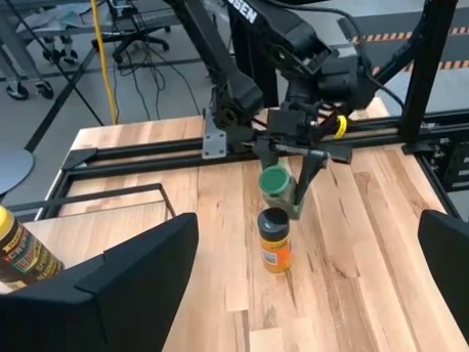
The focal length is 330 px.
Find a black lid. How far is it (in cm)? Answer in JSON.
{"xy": [272, 218], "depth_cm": 46.7}
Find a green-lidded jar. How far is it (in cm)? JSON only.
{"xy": [276, 182], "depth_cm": 47.7}
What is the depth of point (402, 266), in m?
0.527
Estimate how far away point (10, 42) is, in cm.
206.6
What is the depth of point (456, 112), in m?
0.807
